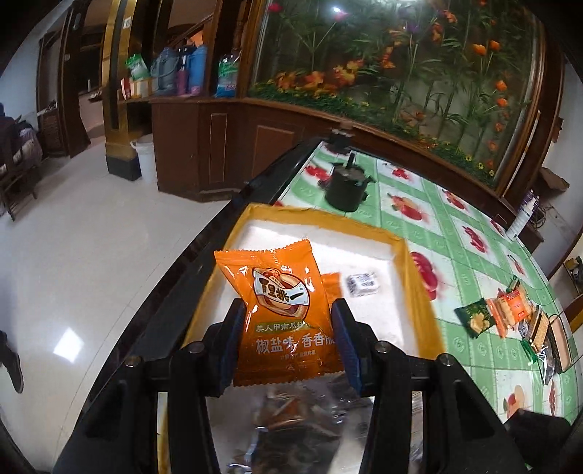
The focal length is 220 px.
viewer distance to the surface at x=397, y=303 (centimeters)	21.8
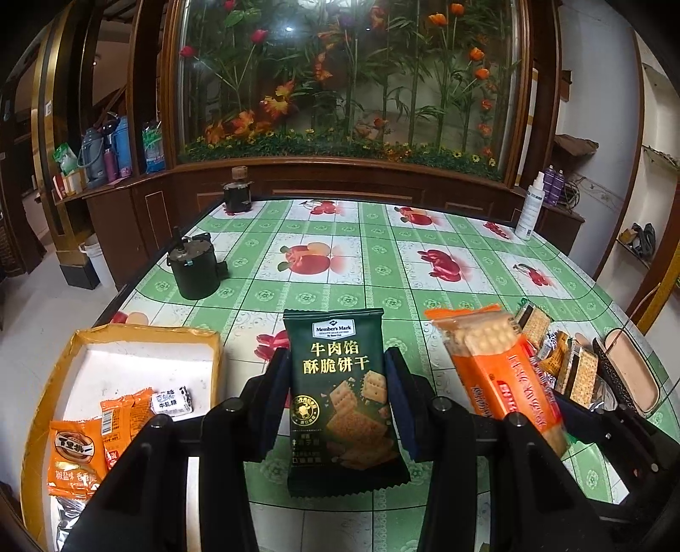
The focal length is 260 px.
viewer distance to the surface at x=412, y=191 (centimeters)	118.1
